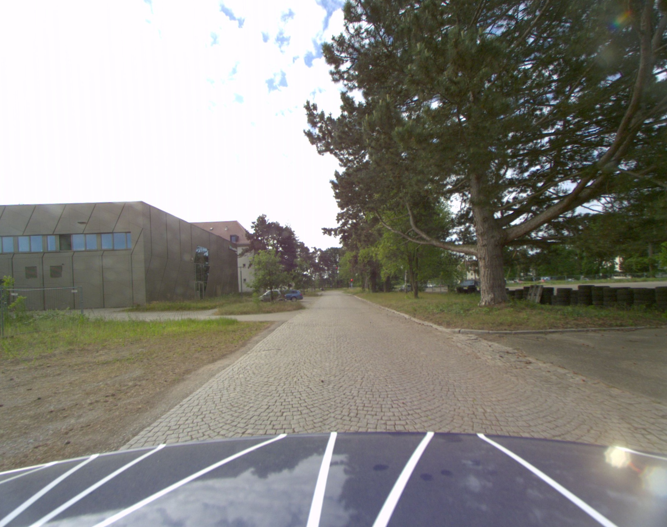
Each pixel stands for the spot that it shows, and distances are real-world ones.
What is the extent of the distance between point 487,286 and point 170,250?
102 ft

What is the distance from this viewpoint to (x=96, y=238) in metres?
31.5

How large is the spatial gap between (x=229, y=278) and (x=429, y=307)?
40.4 metres

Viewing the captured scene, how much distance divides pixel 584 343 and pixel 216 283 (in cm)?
4321

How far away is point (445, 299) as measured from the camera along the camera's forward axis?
21.1 metres

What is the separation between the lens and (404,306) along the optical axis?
17749 millimetres

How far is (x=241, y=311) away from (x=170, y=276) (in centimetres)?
1722

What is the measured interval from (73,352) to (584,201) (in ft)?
54.4

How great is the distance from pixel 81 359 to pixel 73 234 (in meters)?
27.1

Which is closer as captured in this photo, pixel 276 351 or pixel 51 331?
pixel 276 351

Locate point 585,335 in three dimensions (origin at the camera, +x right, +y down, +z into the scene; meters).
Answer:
(7.06, 2.03, 7.81)

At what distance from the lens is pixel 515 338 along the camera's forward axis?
786 centimetres

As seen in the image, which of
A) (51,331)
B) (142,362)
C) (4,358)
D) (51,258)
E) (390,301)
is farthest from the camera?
(51,258)

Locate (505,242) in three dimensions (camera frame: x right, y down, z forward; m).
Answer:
(6.94, -0.79, 11.59)

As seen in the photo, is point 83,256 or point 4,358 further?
point 83,256

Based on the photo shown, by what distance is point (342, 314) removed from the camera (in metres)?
16.3

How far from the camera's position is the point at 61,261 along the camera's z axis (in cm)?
2686

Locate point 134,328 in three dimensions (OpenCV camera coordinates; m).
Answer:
(-8.59, 2.85, 12.18)

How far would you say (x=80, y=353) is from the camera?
310 inches

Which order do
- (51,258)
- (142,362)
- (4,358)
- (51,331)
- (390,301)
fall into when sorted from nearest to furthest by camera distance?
1. (142,362)
2. (4,358)
3. (51,331)
4. (390,301)
5. (51,258)

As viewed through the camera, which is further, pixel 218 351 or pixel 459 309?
pixel 459 309

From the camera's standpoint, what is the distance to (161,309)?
22433 millimetres

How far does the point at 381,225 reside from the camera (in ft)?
67.8
